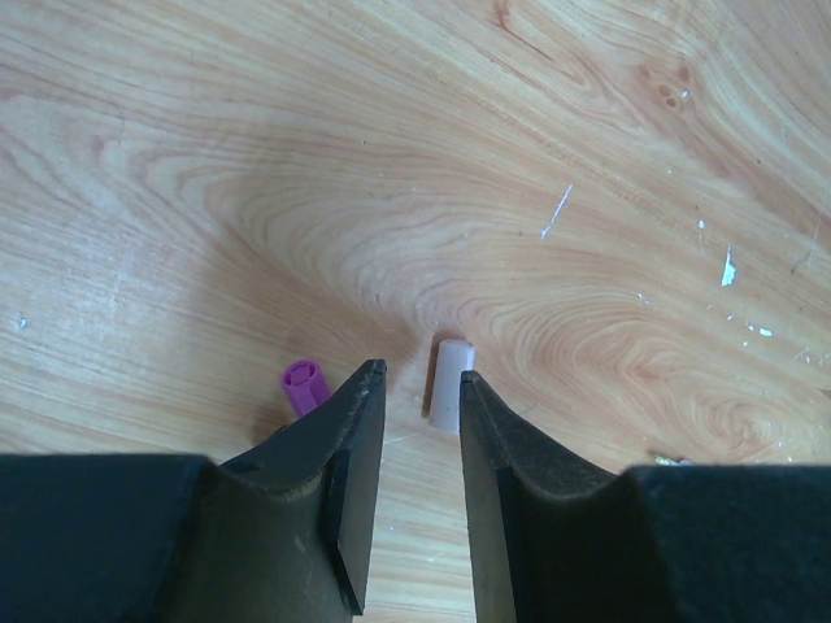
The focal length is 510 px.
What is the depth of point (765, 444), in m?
0.252
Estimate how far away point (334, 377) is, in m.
0.164
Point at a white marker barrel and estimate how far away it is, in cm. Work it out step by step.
Location: (457, 353)
Edges: (443, 430), (458, 341)
Size in pixels = √((458 - 443)² + (430 - 341)²) = 90 px
Physical size ≈ 3.3 cm
Depth = focal length × physical size / size in pixels = 510 × 3.3 / 90 = 18.7 cm
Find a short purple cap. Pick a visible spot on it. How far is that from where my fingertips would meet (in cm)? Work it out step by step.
Where the fingertips would meet: at (421, 379), depth ≈ 14.9 cm
Short purple cap: at (304, 386), depth ≈ 14.8 cm
Ahead = object depth - fingertip depth = 14.8 - 14.9 = -0.1 cm
Right of the fingertips ≈ -3.4 cm
Down from the fingertips ≈ 0.2 cm
Straight-line distance = √(ahead² + right² + down²) = √((-0.1)² + (-3.4)² + 0.2²) = 3.4 cm
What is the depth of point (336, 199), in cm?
15.2
